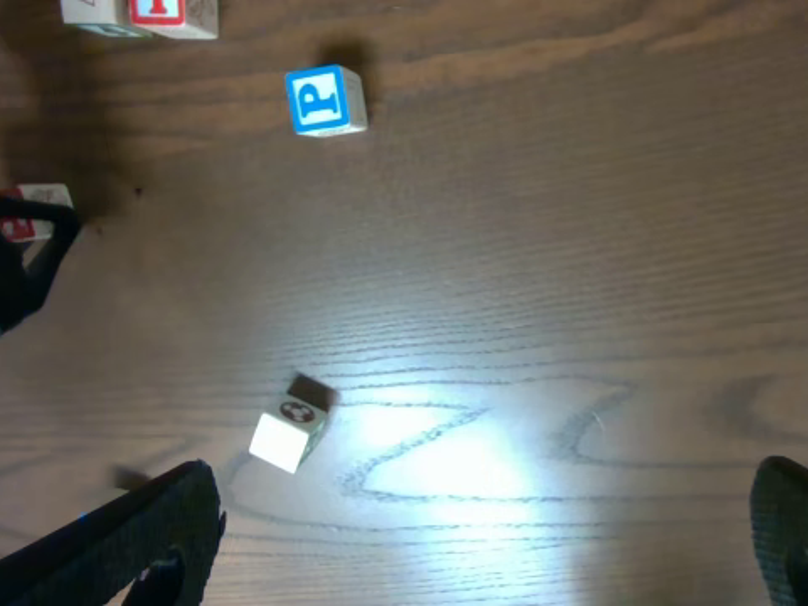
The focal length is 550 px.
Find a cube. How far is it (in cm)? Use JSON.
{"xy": [325, 98], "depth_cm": 27.1}
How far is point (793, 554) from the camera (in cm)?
8.3
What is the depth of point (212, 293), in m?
0.337
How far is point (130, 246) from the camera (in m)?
0.337
